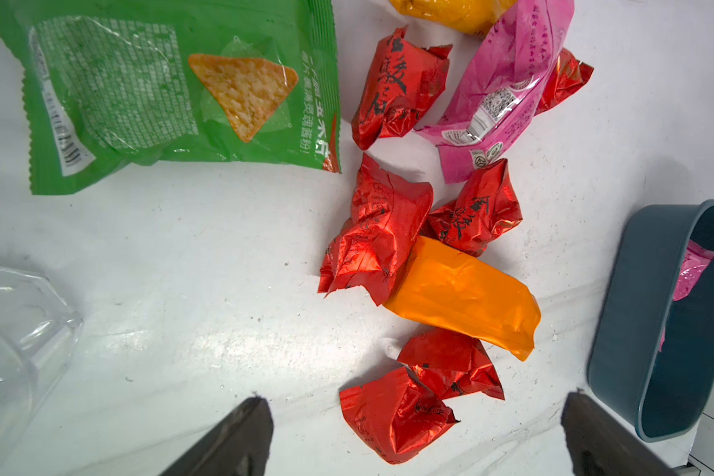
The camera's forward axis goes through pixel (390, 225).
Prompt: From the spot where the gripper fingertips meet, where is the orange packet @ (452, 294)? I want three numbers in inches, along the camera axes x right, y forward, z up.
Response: 1.4, 4.7, 0.3

